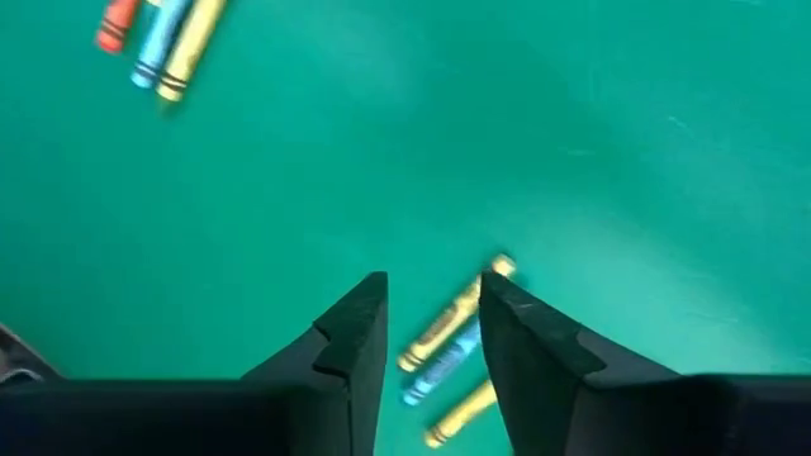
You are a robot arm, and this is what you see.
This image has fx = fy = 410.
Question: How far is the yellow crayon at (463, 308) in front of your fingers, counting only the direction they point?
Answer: Approx. 72 millimetres.

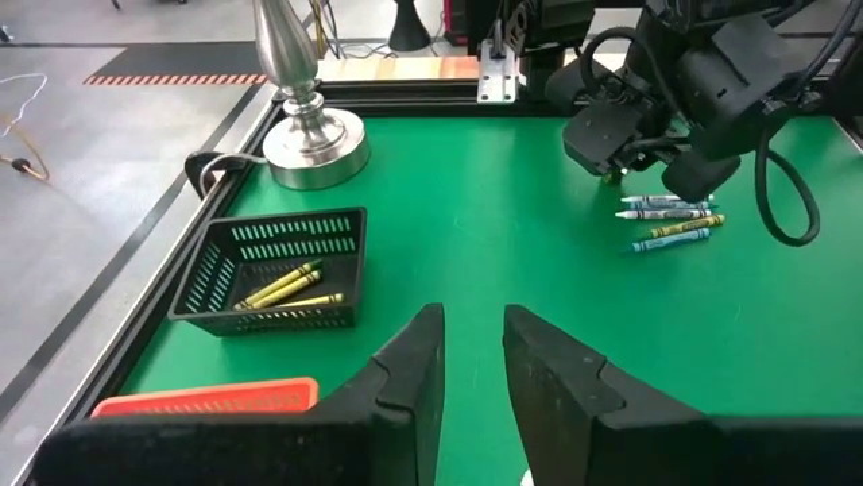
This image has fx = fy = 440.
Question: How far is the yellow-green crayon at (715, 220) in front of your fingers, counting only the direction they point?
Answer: Approx. 318 millimetres.

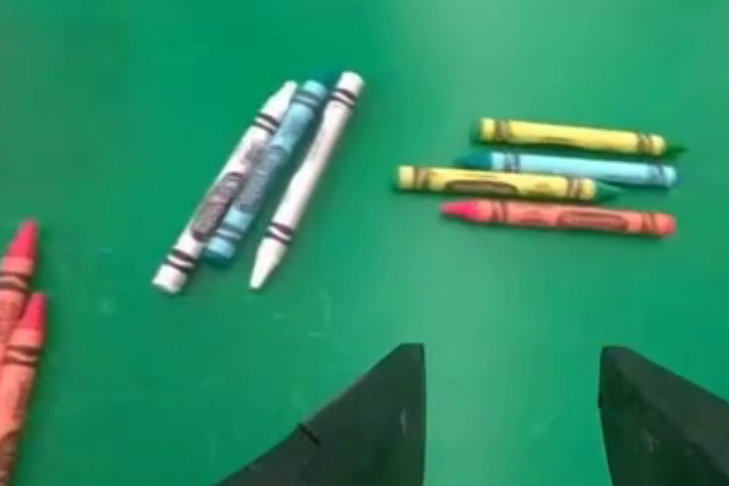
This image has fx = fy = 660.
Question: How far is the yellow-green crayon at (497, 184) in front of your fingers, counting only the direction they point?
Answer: Approx. 152 millimetres.

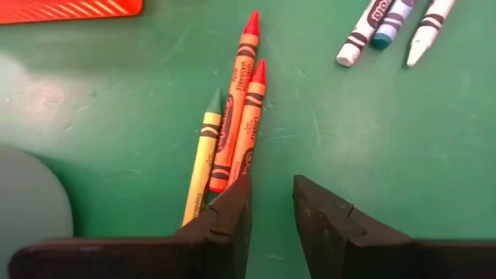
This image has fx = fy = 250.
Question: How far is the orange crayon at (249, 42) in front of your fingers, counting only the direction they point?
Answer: Approx. 34 millimetres.

